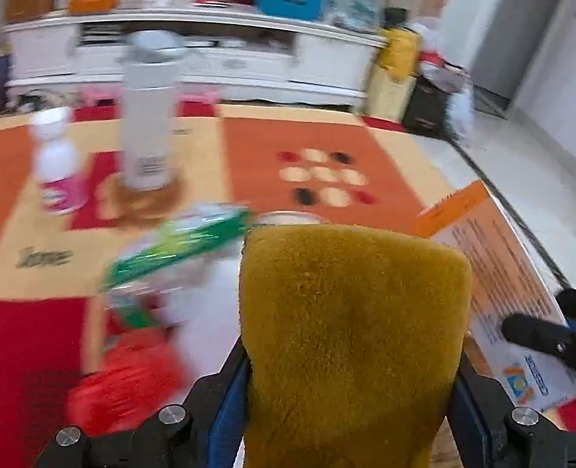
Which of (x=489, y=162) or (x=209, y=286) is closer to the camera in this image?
(x=209, y=286)

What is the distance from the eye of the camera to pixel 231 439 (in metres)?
0.080

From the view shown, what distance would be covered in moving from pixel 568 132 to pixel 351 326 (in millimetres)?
3412

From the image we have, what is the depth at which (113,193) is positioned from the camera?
0.398m

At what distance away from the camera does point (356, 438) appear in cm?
9.0

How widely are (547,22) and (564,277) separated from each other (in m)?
3.469

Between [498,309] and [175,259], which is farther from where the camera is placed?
[175,259]

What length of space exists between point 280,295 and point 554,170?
9.930ft

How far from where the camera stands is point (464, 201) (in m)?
0.209

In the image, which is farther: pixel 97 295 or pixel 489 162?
pixel 489 162

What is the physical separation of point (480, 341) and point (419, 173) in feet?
1.345

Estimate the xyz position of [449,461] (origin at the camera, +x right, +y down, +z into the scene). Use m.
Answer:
(0.119, 0.177, 0.229)

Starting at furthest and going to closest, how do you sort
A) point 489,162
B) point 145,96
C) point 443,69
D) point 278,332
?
point 489,162 → point 443,69 → point 145,96 → point 278,332

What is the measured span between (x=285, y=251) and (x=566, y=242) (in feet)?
6.621

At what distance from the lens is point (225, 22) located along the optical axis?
5.012 feet

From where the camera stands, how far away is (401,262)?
92mm

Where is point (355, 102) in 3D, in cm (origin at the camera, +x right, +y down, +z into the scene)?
(35.0, -72.4, 192.3)

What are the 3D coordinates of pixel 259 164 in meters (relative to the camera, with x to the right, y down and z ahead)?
(-0.039, -0.091, 0.489)

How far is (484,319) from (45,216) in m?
0.425

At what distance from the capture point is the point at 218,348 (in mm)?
231

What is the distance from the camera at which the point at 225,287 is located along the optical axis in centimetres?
23.8

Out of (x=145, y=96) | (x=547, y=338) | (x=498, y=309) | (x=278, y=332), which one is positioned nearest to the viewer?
(x=278, y=332)

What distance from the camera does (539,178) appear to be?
206.2 centimetres
